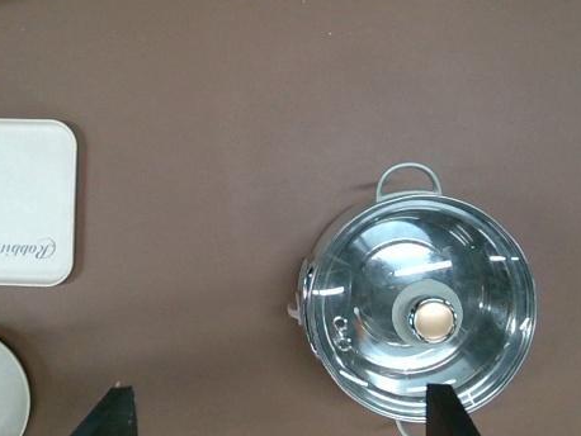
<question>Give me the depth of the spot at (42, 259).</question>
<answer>about 668 mm</answer>
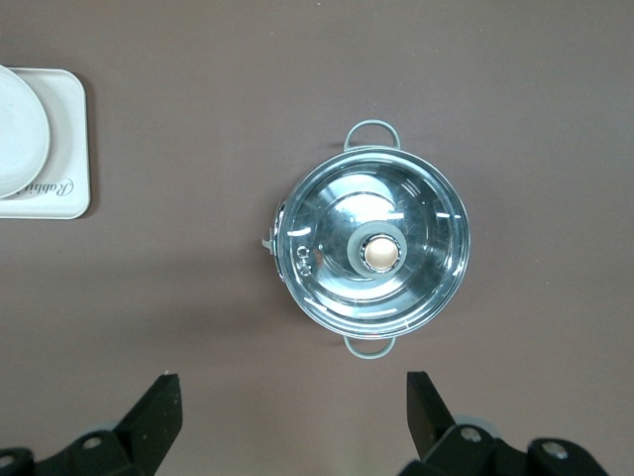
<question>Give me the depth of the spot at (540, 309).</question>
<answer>about 631 mm</answer>
